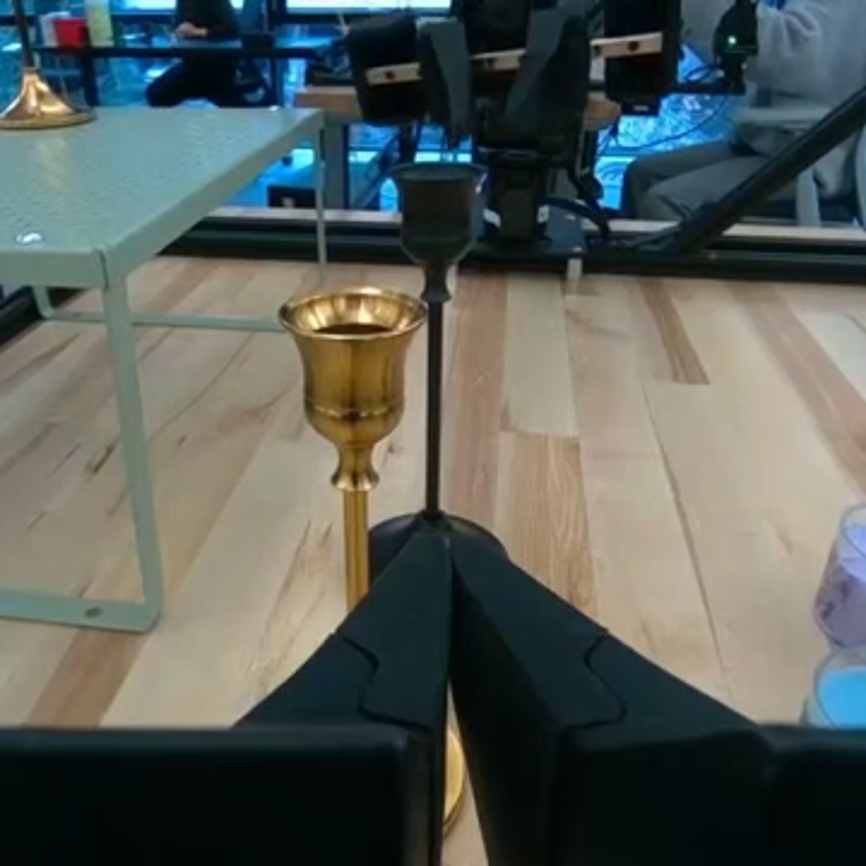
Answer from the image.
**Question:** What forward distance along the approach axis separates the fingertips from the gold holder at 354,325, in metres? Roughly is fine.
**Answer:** approx. 0.08 m

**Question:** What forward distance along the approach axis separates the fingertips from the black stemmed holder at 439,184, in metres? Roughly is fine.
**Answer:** approx. 0.17 m

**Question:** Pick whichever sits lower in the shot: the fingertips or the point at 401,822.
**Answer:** the point at 401,822

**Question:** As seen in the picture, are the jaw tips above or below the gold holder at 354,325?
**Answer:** below

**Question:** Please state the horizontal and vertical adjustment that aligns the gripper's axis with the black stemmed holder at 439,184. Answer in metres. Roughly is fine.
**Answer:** 0.01 m right, 0.05 m up

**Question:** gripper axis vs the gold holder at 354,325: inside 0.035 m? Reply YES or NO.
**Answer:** YES

